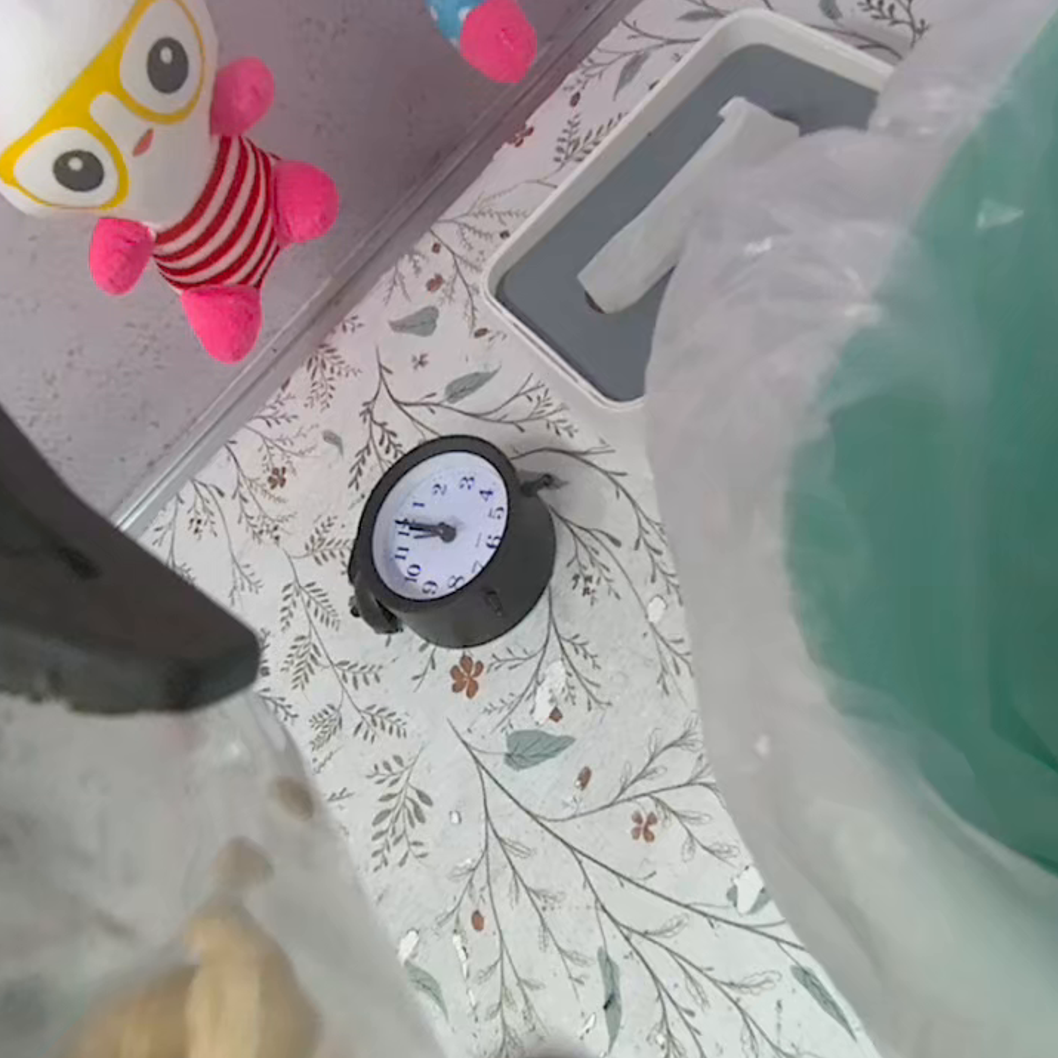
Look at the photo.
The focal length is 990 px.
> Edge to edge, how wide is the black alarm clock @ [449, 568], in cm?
approximately 9.6 centimeters
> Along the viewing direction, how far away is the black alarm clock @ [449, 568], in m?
approximately 0.448 meters
